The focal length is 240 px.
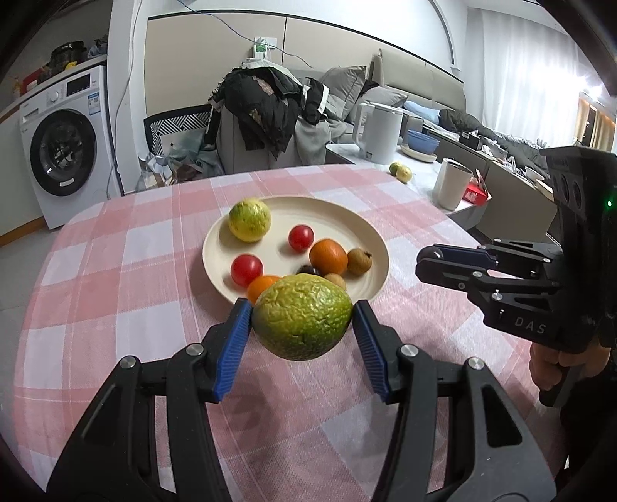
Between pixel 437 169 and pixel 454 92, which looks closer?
pixel 437 169

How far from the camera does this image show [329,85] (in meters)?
1.32

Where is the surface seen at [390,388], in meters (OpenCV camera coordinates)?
(0.030, 0.050, 0.066)

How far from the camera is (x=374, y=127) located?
0.76 metres

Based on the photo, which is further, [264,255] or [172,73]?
[172,73]

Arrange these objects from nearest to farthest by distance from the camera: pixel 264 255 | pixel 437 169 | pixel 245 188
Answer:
pixel 264 255 → pixel 245 188 → pixel 437 169

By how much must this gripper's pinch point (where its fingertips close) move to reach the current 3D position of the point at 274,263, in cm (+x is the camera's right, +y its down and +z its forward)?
(-3.0, -1.0, 12.4)

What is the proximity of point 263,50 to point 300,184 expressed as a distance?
158.9cm

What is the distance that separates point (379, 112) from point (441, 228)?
22.54 inches

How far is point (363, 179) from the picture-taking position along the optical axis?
1.516ft

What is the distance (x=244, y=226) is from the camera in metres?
0.25

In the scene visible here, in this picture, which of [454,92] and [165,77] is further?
[454,92]

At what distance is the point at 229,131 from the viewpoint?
105.7 cm

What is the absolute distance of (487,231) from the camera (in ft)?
3.06

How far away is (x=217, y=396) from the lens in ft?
0.20

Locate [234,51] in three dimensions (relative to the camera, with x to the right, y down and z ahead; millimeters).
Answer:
(-489, -1366, 1247)

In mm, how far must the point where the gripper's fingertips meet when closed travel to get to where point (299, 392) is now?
83

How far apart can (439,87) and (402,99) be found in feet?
4.82

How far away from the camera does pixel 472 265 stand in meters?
0.15

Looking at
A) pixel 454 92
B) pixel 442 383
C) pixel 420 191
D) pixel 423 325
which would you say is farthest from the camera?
pixel 454 92

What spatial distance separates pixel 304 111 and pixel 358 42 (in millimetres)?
1282

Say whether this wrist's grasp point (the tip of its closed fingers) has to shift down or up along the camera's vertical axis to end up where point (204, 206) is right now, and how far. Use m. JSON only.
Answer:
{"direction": "up", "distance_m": 0.089}

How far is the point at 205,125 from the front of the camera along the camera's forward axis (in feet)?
4.84

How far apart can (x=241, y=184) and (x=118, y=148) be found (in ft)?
3.52

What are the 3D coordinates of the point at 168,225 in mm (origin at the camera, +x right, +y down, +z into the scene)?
(-187, -22, 295)

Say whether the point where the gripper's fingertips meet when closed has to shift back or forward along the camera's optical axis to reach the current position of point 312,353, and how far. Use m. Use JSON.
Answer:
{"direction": "back", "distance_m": 0.026}

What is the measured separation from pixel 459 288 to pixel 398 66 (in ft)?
8.19
